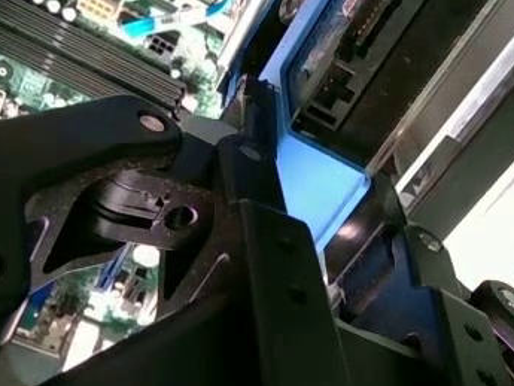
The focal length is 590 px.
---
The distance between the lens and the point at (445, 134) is 20 cm.
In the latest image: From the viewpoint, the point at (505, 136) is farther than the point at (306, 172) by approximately 5 cm.
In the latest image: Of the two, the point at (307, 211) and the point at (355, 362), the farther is the point at (307, 211).
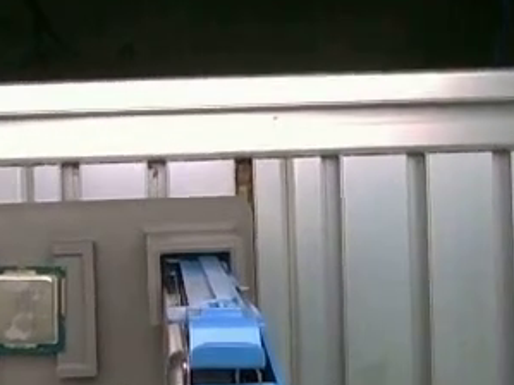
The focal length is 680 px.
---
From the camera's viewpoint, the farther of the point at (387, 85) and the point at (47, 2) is the point at (47, 2).
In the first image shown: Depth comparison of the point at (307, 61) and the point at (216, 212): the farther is the point at (307, 61).
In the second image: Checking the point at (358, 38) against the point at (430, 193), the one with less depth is the point at (430, 193).
